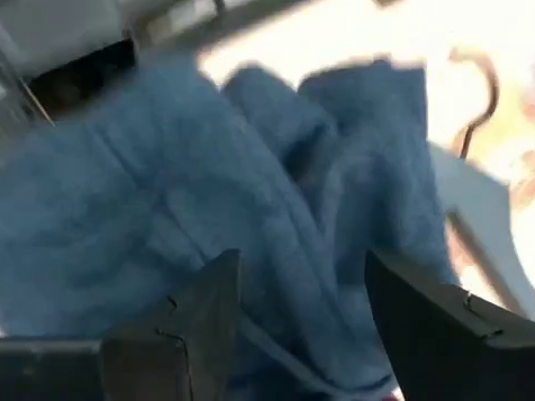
Give me the fingertip distance to the cloth near (193, 171).
4.2 centimeters in a straight line.
